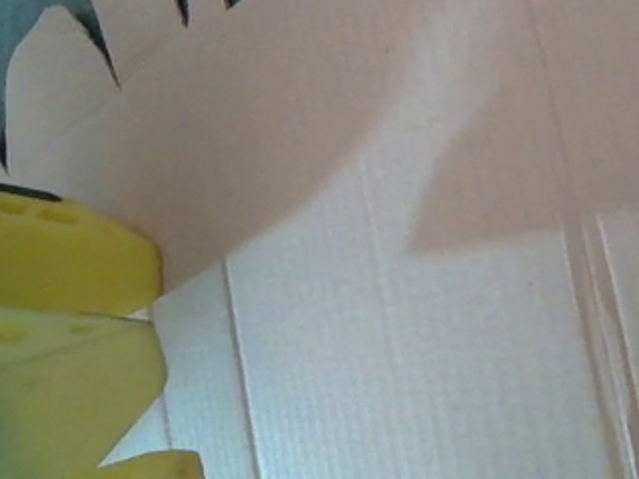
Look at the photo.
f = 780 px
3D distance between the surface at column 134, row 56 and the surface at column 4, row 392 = 11.1 centimetres
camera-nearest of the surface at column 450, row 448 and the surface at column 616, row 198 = the surface at column 616, row 198
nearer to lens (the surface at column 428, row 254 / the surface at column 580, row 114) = the surface at column 580, row 114
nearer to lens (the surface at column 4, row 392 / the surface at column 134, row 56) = the surface at column 4, row 392
